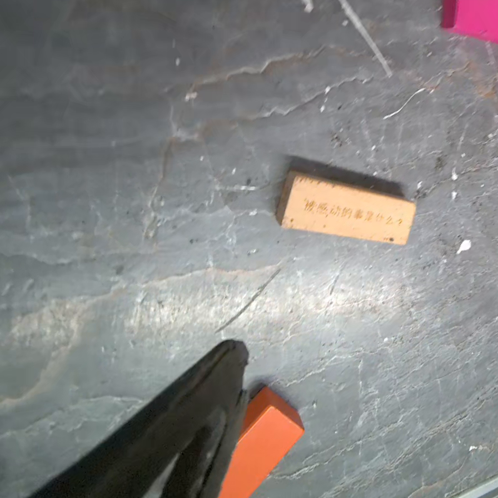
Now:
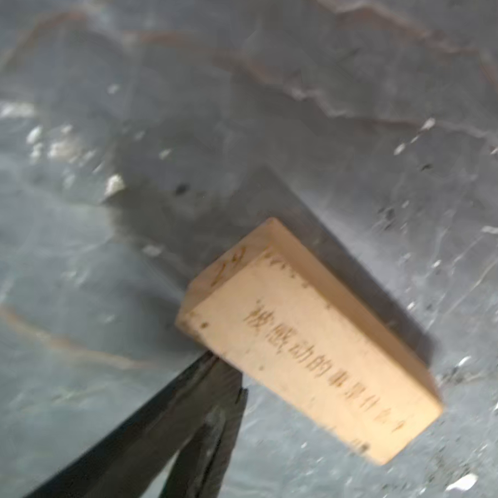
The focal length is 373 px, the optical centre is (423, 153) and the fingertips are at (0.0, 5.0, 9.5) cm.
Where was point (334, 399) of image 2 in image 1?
[363, 224]
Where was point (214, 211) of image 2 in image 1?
[266, 182]
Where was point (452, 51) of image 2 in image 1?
[316, 53]
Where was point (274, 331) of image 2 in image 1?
[319, 208]
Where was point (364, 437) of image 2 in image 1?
[387, 235]
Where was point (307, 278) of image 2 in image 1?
[318, 180]
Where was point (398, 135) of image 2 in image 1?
[318, 102]
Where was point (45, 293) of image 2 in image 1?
[225, 253]
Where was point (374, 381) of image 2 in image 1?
[374, 206]
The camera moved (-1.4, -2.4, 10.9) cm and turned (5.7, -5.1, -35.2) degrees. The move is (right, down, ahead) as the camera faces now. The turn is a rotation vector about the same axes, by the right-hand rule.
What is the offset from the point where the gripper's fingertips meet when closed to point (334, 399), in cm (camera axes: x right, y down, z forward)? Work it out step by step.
In image 1: (363, 224)
Lens distortion: small
Corrected for the turn = (363, 224) rotated by (-5.7, 5.1, 35.2) degrees = (353, 221)
Shift in y = 221 - 399 = -178 px
Pixels from centre = 221 - 153 = 68 px
Depth = (focal length × move down - pixels from centre × move ahead) / shift = (373 × (-2.4) - 68 × 10.9) / (-178) = (-895.2 - 741.2) / (-178) = -1636.4 / (-178) = 9.2 cm
Right of the camera ≈ -2.2 cm
Down from the camera ≈ 5.7 cm
Offset = (right, down, depth) - fingertips = (-2.2, 5.7, 9.2) - (0.0, 5.0, 9.5) = (-2.2, 0.7, -0.3) cm
Between the fingers? maybe
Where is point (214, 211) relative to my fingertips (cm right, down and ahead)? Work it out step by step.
In image 1: (266, 182)
Lens distortion: small
Corrected for the turn = (266, 182) rotated by (-5.7, 5.1, 35.2) degrees = (303, 132)
Shift in x = 303 - 214 = 89 px
Pixels from centre = 303 - 423 = -120 px
Depth = (focal length × move right - pixels from centre × move ahead) / shift = (373 × (-1.4) - (-120) × 10.9) / 89 = (-522.2 - (-1308)) / 89 = 785.8 / 89 = 8.8 cm
Right of the camera = (x - centre x) × depth / focal length = (214 - 423) × 8.8 / 373 = -4.9 cm
Down from the camera = (y - centre y) × depth / focal length = (211 - 153) × 8.8 / 373 = 1.4 cm
Offset = (right, down, depth) - fingertips = (-4.9, 1.4, 8.8) - (0.0, 5.0, 9.5) = (-4.9, -3.6, -0.7) cm
Between the fingers? no
